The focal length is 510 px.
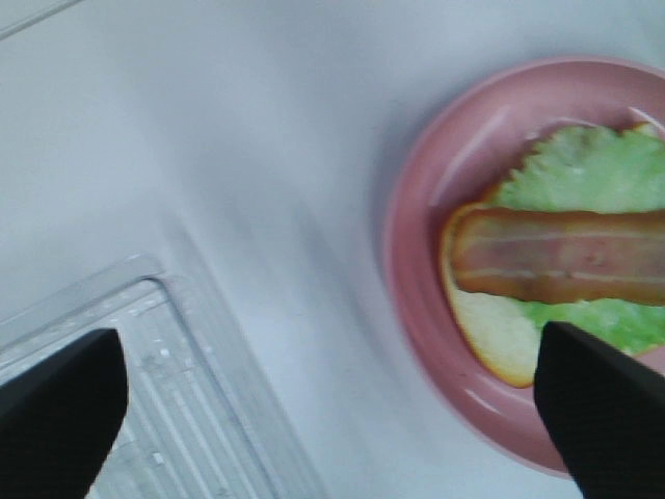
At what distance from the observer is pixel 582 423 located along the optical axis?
0.338 ft

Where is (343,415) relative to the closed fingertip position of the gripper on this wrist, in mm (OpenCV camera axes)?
(7, 73, 165)

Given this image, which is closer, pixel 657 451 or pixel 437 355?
pixel 657 451

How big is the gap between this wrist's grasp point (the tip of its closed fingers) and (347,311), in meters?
0.167

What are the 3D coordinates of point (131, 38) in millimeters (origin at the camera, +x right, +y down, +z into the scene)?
(-111, -105, 289)

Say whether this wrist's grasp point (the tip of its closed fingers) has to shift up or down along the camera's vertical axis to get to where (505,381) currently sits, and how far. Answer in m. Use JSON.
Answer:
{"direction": "down", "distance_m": 0.046}

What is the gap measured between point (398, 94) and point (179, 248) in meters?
0.150

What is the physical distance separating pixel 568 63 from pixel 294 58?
0.470ft

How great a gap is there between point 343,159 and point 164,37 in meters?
0.121

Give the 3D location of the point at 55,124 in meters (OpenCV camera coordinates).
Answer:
(-0.153, -0.057, 0.288)

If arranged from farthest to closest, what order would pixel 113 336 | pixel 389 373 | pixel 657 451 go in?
1. pixel 389 373
2. pixel 113 336
3. pixel 657 451

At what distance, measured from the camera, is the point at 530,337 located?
25.9 centimetres

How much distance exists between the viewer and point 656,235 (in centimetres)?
25.8

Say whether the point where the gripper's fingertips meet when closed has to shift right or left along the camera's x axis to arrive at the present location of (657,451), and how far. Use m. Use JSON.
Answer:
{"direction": "right", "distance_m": 0.052}

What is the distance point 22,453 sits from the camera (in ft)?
0.270

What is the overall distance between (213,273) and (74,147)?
0.344 feet

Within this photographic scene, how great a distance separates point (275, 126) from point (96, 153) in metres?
0.101

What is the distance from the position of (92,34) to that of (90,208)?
0.097m

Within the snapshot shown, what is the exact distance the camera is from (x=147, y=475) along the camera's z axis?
28.7 cm

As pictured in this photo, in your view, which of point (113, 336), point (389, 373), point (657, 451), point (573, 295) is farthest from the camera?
point (389, 373)

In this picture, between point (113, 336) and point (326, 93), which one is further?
point (326, 93)

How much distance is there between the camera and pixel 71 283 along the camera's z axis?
28.7cm

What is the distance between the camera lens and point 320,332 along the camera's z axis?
287 mm

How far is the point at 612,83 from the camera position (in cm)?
27.0

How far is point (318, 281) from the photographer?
0.287 m

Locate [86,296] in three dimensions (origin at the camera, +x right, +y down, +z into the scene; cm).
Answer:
(-13.5, 3.9, 28.6)

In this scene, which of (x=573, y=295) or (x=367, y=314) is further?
(x=367, y=314)
